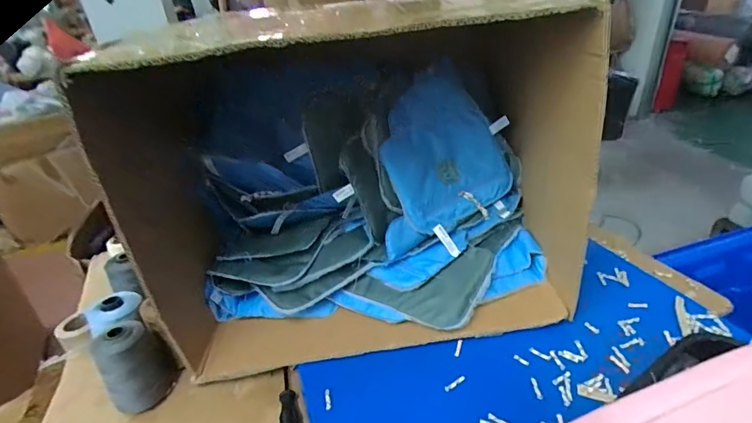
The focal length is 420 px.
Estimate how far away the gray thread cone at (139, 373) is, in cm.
55.0
